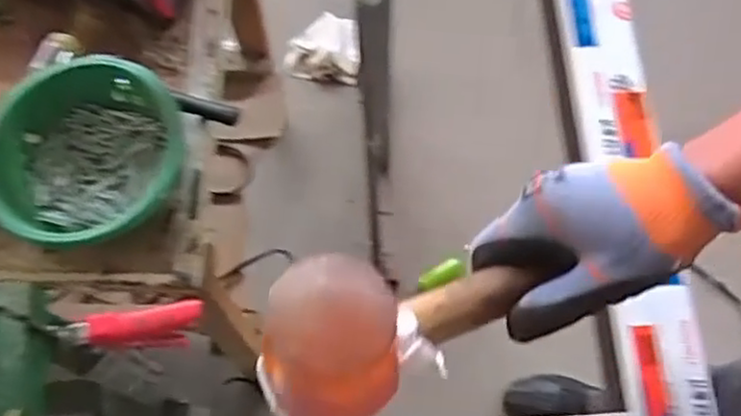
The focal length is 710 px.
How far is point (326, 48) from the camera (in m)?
1.522
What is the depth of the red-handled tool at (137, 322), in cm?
75.8
